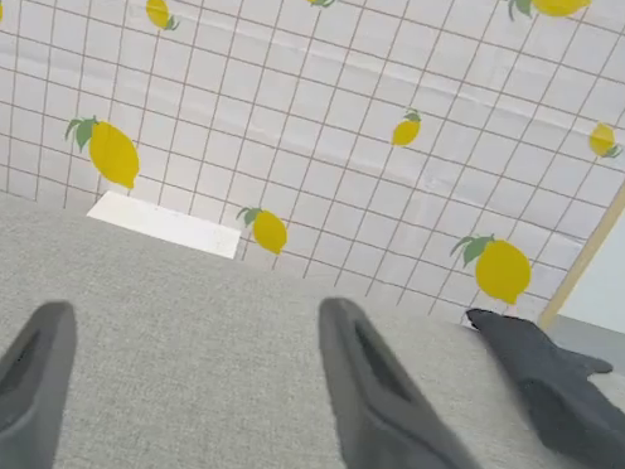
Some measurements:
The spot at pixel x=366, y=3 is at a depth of 783 millimetres.
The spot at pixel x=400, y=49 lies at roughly 806 millimetres from the camera.
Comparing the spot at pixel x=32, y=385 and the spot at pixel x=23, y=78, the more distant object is the spot at pixel x=23, y=78.
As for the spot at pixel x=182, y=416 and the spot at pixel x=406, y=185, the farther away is the spot at pixel x=406, y=185.
